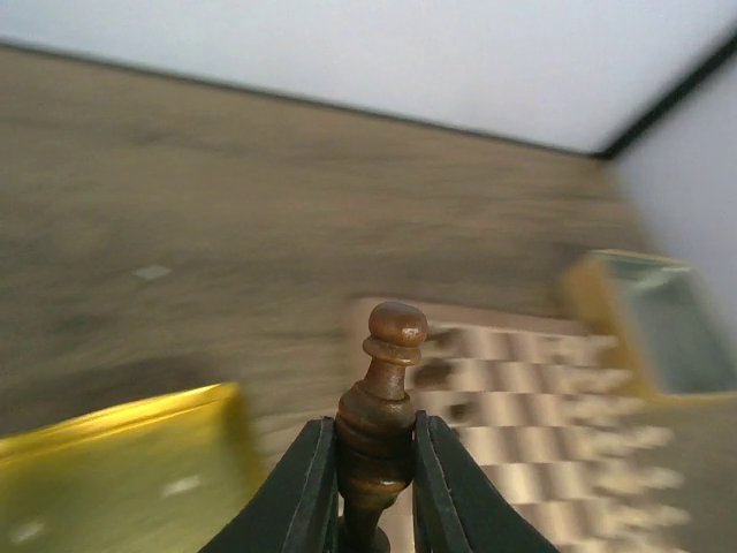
(1) Depth check: is pixel x=359, y=376 in front of pixel x=610, y=318 from the camera's point of view?
Solution: yes
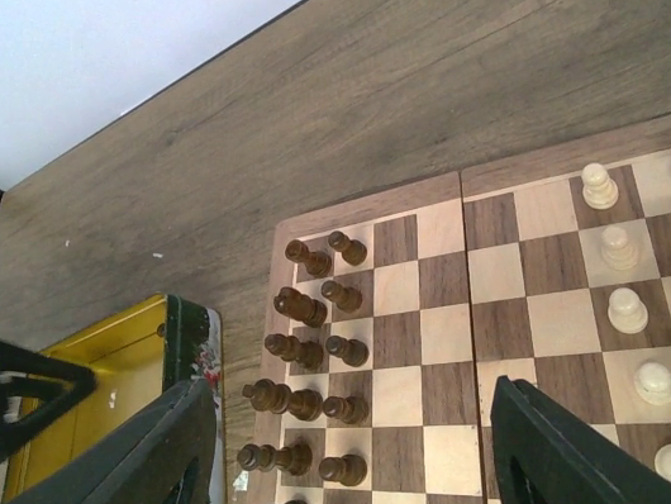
(2) Depth check: is pixel x=538, y=375 in front of pixel x=118, y=429 from the camera's point of view?
Solution: no
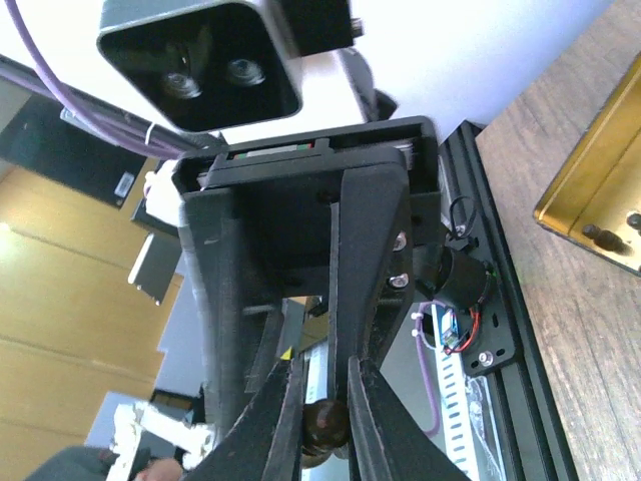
(3) Depth check: is pixel x=511, y=381 in front of pixel x=476, y=60 from the camera's point of view?
Solution: yes
